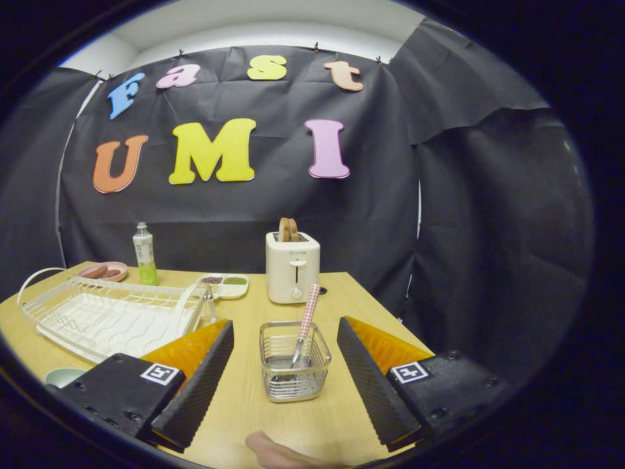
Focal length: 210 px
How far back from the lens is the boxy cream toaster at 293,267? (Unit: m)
0.463 m
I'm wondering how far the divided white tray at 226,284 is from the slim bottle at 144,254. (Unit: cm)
26.9 cm
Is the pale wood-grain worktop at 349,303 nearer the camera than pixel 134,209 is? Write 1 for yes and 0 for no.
1
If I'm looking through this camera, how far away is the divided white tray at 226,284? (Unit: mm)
552 mm
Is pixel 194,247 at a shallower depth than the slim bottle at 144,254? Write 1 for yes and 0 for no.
0
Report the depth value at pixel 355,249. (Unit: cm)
82.1 cm
